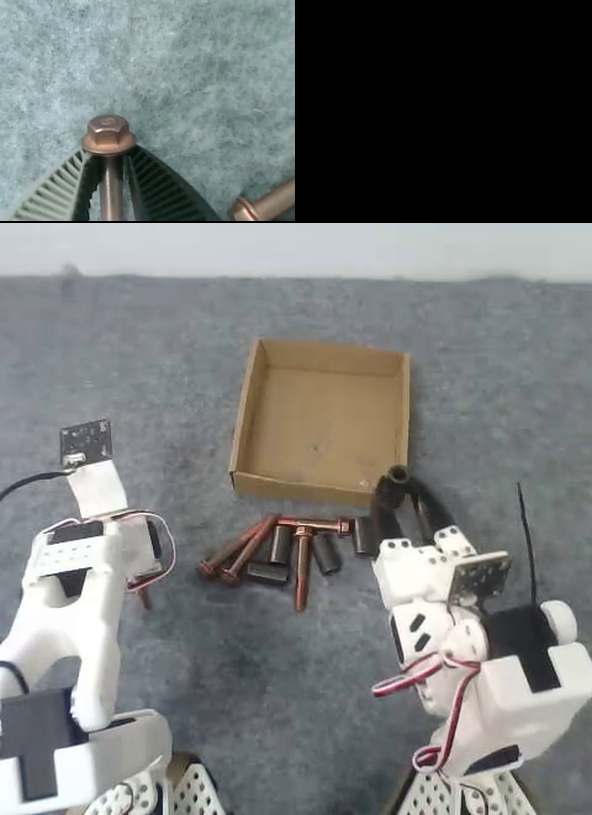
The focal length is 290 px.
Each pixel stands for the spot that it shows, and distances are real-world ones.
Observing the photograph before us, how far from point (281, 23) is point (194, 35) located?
3.9 centimetres

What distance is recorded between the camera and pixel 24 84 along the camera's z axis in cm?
12.7

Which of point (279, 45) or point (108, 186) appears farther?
point (279, 45)

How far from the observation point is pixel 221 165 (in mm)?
134

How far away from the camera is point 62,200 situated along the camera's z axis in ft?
0.288

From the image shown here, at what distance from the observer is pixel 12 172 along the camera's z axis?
129 millimetres

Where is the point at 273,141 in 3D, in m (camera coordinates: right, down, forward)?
(0.057, 0.014, 0.135)

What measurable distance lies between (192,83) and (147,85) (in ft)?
0.067

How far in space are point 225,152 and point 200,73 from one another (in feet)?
0.123

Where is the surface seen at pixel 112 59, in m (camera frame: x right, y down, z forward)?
(-0.016, -0.022, 0.128)

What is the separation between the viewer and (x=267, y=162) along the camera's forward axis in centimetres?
13.5

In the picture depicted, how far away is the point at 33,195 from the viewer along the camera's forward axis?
0.295ft

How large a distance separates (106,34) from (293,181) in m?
0.105

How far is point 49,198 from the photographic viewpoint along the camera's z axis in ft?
0.294

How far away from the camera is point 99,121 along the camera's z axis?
104 mm

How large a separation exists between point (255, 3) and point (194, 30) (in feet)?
0.096

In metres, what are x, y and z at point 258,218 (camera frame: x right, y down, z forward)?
(0.046, 0.045, 0.123)

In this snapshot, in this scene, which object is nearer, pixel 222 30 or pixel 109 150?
pixel 109 150

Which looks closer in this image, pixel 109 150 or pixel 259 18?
pixel 109 150

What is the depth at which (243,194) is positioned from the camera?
135 millimetres
